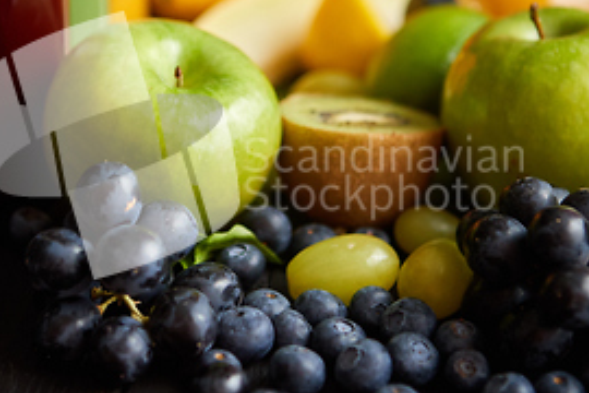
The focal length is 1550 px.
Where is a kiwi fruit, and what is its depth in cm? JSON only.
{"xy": [356, 158], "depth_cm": 51.5}
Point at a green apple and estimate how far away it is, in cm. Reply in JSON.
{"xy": [166, 114], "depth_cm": 49.5}
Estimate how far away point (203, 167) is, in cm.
49.5
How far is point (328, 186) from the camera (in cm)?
52.3
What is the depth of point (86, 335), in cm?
46.0
